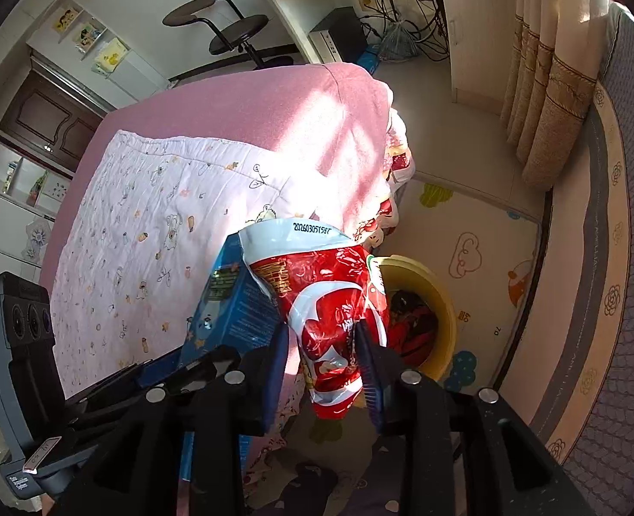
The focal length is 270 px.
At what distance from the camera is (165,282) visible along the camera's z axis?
0.330 meters

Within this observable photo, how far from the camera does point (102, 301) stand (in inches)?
17.48

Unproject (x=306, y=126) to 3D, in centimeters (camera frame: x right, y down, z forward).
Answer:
(-1.5, -17.9, 33.0)

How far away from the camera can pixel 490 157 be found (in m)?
0.708

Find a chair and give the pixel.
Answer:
(236, 32)

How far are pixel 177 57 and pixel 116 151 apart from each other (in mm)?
1995

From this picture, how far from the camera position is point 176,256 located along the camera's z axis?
330 millimetres

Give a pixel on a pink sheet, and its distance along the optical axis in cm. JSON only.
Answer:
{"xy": [253, 101], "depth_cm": 39.0}

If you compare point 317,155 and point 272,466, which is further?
point 272,466

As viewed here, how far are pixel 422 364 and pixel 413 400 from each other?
24.36 inches

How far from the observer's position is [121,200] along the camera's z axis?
19.67 inches

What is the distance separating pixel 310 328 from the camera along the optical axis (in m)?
0.109

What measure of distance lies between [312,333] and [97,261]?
2.246 ft

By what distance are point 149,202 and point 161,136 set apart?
21.2cm

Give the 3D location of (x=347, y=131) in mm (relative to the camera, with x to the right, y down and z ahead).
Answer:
(44, -182, 349)

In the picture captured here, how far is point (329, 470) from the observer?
0.623 metres

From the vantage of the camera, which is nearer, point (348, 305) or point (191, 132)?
point (348, 305)

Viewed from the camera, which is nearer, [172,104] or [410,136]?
[172,104]

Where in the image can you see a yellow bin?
(434, 300)

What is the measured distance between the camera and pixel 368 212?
0.464 metres

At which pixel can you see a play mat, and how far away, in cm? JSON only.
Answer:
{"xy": [486, 248], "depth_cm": 65.3}
